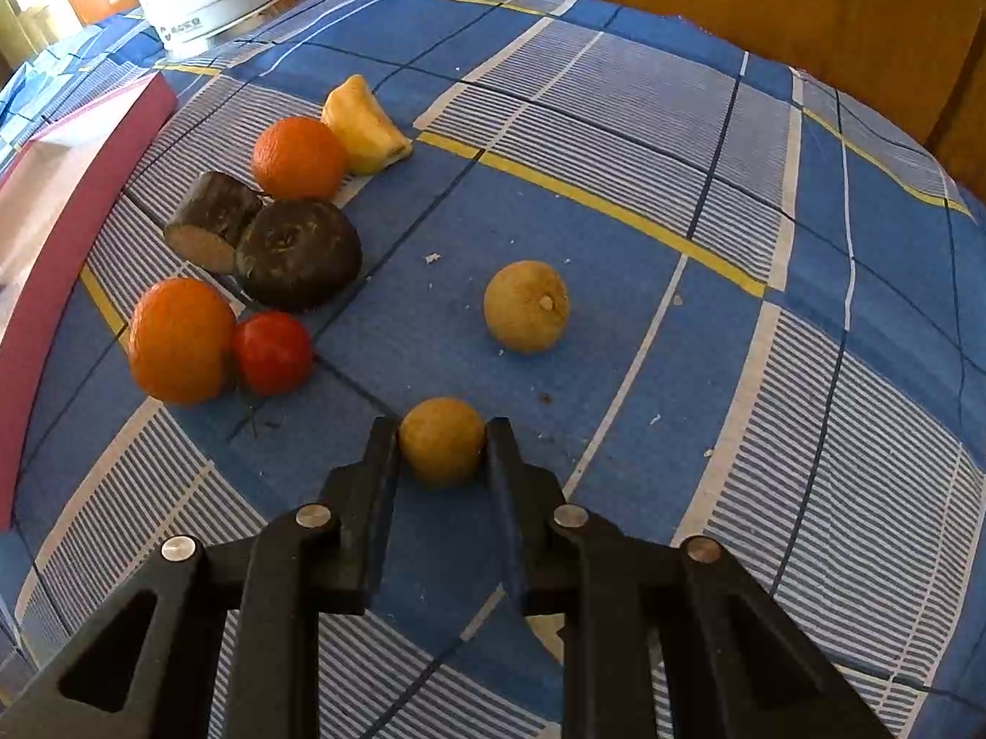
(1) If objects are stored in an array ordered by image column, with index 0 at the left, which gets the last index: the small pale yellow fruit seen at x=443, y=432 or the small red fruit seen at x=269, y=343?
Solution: The small pale yellow fruit.
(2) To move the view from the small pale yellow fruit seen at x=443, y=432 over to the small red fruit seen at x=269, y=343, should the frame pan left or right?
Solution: Left.
